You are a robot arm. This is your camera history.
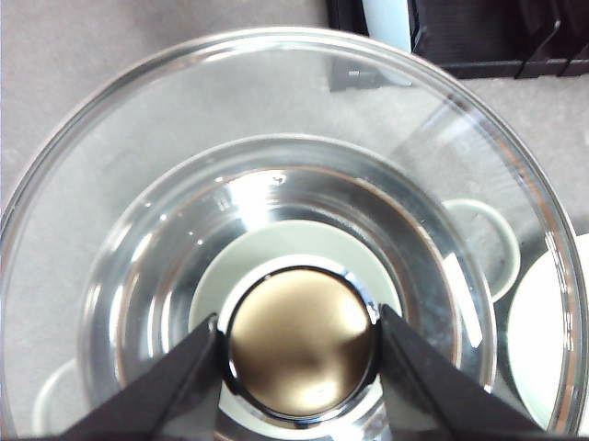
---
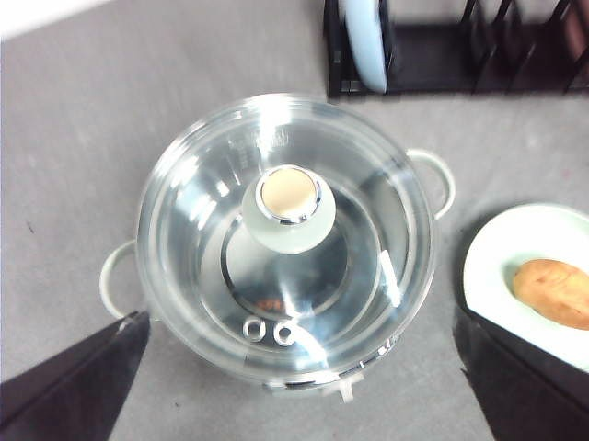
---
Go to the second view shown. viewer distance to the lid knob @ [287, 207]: 289 mm.
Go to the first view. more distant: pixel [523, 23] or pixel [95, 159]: Pixel [523, 23].
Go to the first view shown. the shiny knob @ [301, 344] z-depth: 111 mm.
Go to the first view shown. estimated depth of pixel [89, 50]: 417 mm.
